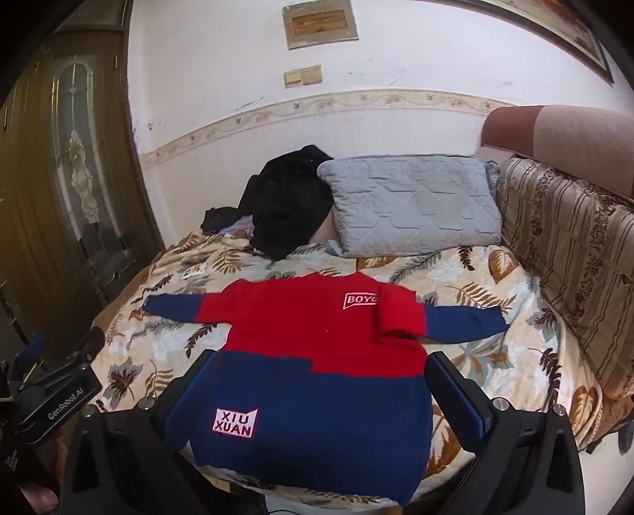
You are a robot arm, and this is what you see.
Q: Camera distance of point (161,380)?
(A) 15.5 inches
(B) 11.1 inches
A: A
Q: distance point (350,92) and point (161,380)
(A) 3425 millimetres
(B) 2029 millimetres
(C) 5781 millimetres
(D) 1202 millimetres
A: D
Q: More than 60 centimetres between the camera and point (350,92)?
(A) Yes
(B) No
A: A
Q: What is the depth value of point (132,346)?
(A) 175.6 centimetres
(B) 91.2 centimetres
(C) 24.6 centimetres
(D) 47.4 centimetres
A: D
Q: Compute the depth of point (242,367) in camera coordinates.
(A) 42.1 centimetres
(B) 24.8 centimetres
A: A
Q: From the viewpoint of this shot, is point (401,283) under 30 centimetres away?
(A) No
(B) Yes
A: A
